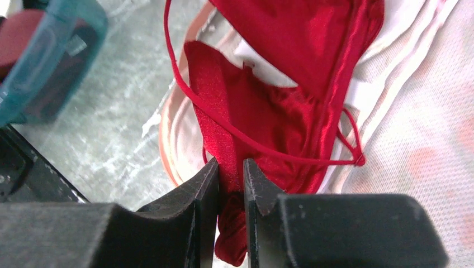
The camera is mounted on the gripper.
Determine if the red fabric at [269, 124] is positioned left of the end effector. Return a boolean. false
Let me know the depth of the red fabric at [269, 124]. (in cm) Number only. 20
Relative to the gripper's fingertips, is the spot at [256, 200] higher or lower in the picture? lower
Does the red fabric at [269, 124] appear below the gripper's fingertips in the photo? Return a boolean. false
